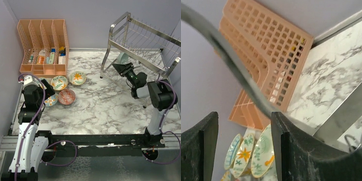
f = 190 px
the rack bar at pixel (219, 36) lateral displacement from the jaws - 0.026 metres left.
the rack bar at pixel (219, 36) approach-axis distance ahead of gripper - 0.082 metres.
